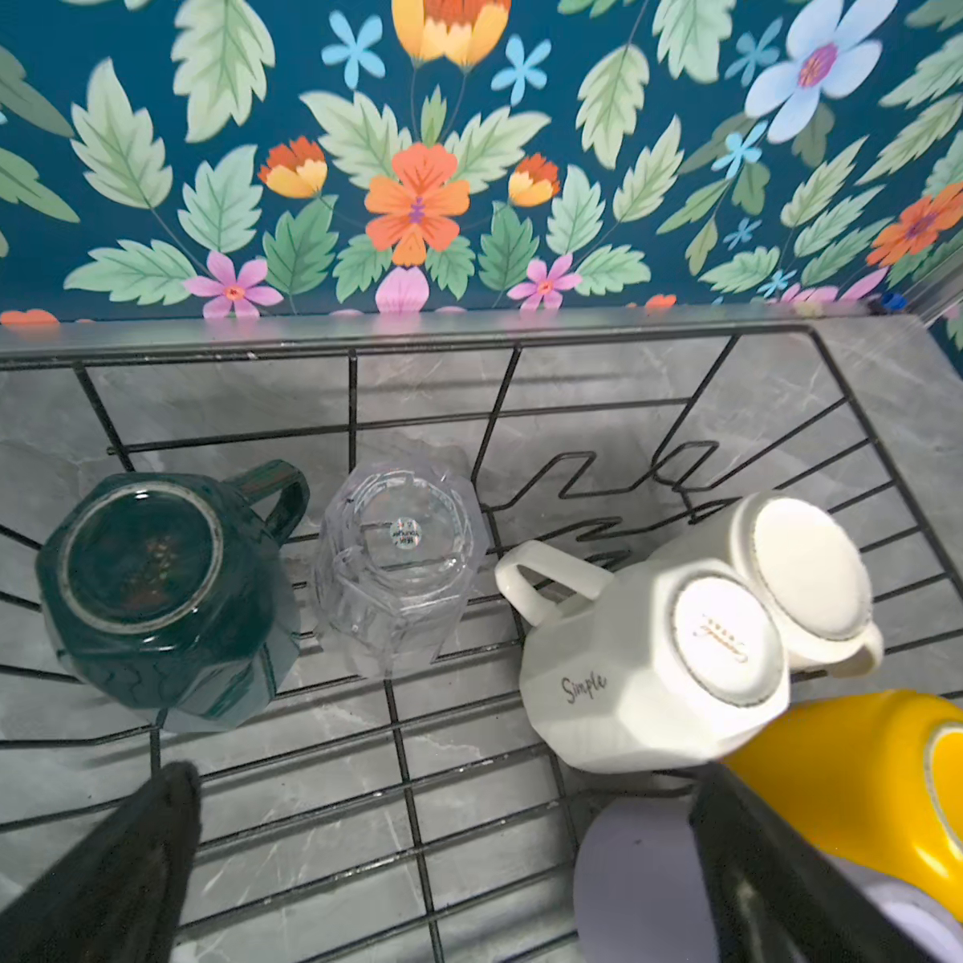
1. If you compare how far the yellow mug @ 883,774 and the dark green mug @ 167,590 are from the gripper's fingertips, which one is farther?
the yellow mug
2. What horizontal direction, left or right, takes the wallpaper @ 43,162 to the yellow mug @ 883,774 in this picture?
right
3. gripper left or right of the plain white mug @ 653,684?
left
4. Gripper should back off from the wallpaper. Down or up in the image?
down
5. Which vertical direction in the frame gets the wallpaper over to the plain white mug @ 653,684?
down
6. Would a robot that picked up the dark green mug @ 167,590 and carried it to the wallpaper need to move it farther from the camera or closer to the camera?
farther
